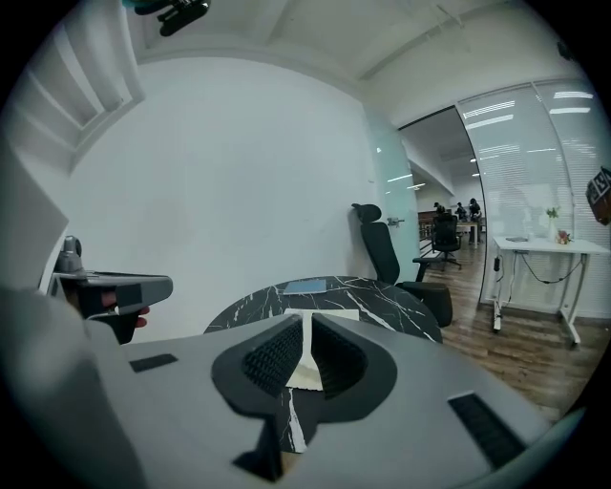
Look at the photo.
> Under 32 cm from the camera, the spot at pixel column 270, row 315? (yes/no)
No.
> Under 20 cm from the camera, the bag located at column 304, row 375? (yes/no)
No.
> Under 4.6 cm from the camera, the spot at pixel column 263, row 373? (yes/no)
No.
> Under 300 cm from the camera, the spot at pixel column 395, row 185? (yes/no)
Yes.
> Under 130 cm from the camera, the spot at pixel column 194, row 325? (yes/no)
Yes.
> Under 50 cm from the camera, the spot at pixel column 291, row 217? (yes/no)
No.
